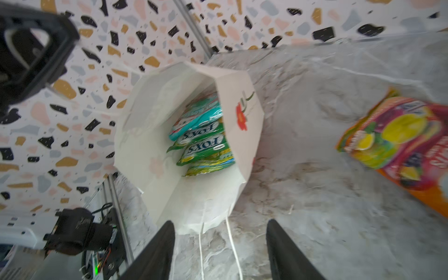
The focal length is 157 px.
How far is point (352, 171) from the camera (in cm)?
24.7
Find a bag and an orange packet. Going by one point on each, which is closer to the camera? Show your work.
Bag: at (145, 150), depth ≈ 28.2 cm
Orange packet: at (399, 145), depth ≈ 20.6 cm
Depths: 20.6 < 28.2
Closer to the camera: orange packet
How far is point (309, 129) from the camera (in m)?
0.320
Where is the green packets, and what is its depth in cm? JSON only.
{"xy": [204, 147], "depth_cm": 31.8}
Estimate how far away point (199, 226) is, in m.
0.243
